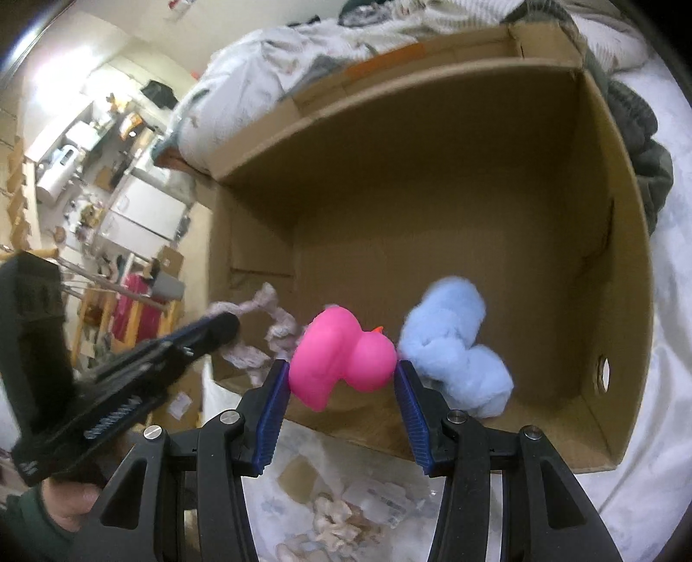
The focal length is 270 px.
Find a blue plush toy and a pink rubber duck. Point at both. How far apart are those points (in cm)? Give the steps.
Blue plush toy: pixel (440, 330), depth ≈ 11.6 cm
Pink rubber duck: pixel (335, 350), depth ≈ 10.2 cm
Offset across the image ≈ 4.8 cm
Depth offset = 11.6 - 10.2 = 1.4 cm
Total distance = √(offset across the image² + depth offset²) = √(4.8² + 1.4²) = 5.0 cm
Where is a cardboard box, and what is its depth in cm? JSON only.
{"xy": [491, 170], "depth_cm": 16.6}
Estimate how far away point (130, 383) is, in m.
0.081
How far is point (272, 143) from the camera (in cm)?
15.5
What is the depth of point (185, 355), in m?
0.123
